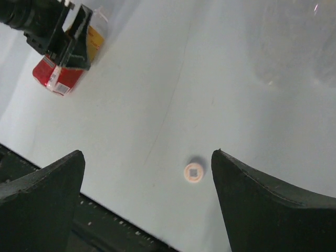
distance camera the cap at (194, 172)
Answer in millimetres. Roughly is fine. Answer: Approx. 347 millimetres
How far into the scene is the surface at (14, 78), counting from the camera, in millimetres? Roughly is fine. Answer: Approx. 494 millimetres
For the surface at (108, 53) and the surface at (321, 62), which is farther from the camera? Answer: The surface at (108, 53)
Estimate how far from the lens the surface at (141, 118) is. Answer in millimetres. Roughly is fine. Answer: Approx. 392 millimetres
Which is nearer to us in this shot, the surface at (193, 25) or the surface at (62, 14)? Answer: The surface at (62, 14)
